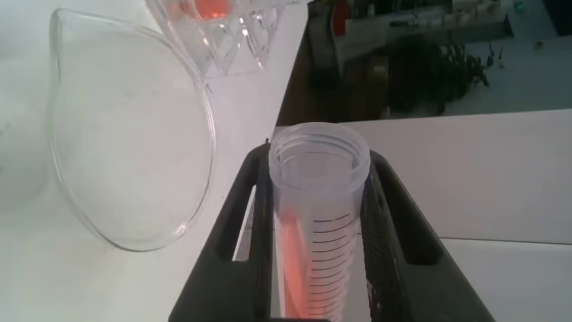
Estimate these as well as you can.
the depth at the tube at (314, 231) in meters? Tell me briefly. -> I'd estimate 0.112 m.
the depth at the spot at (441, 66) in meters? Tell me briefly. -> I'd estimate 2.863 m.
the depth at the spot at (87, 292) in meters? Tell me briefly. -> I'd estimate 0.197 m.
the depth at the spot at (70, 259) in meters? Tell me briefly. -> I'd estimate 0.188 m.
